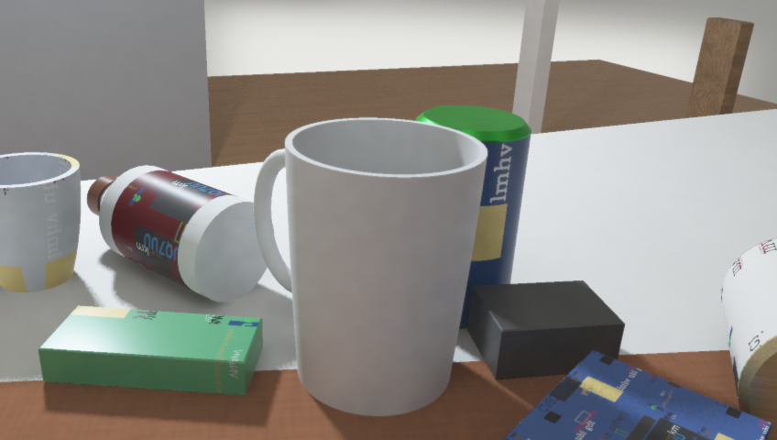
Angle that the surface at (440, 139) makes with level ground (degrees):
89°
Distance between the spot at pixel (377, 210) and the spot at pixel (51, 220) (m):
0.231 m
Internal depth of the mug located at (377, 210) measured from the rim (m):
0.121 m
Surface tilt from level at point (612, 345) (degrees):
90°
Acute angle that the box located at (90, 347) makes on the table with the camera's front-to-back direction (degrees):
89°
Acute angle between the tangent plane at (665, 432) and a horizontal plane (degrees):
0°
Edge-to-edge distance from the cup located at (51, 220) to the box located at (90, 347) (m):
0.062 m
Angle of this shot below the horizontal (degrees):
23°
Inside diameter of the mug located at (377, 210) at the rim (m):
0.088 m
